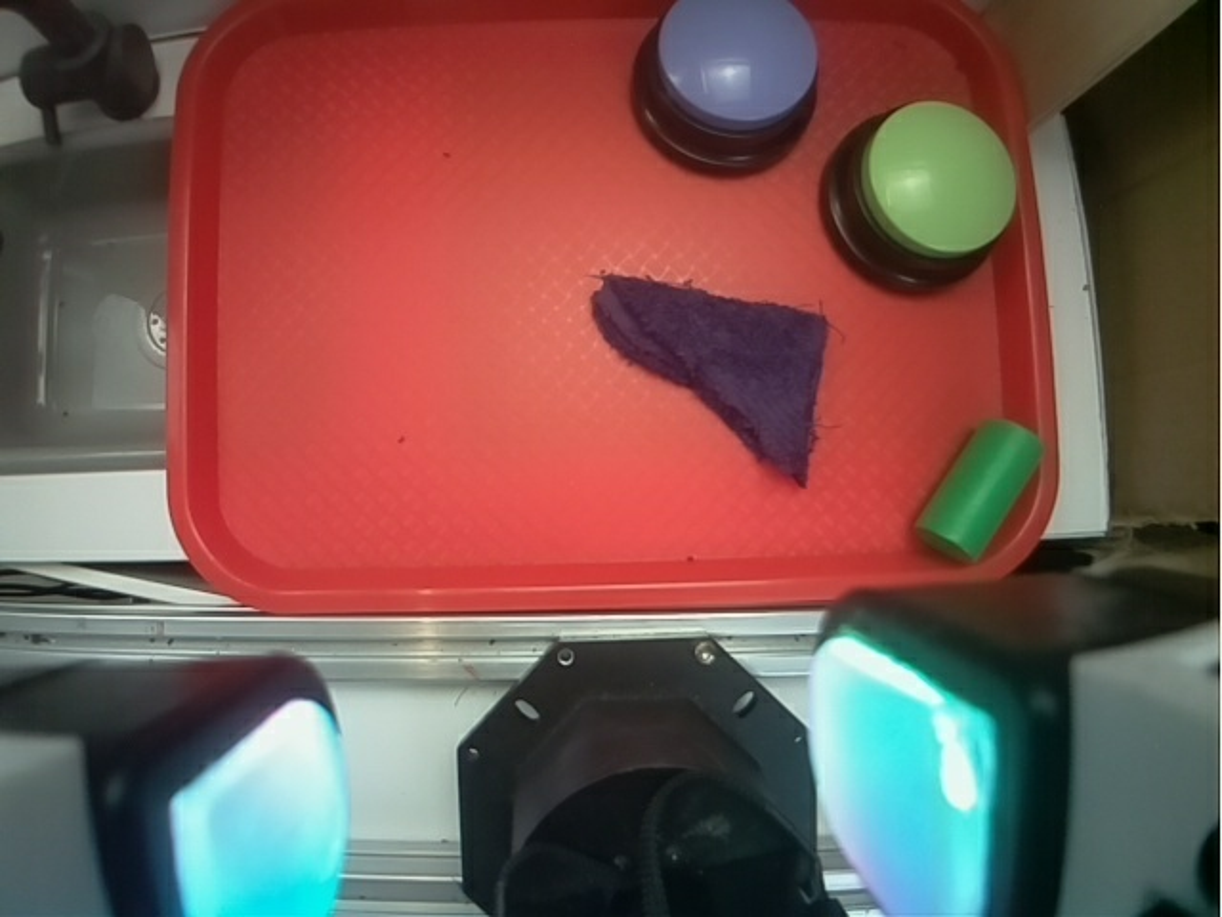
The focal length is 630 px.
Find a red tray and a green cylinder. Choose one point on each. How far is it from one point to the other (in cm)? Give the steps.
Red tray: at (384, 289), depth ≈ 29.3 cm
Green cylinder: at (980, 488), depth ≈ 27.4 cm
Offset across the image ≈ 28.6 cm
Depth offset = 29.3 - 27.4 = 1.9 cm
Total distance = √(offset across the image² + depth offset²) = √(28.6² + 1.9²) = 28.7 cm
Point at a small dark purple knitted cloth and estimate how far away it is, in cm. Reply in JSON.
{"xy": [730, 363], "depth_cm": 28.0}
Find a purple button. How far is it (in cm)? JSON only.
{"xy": [730, 73], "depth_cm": 26.5}
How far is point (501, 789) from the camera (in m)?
0.263
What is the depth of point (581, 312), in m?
0.292
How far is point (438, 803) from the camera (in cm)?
28.0
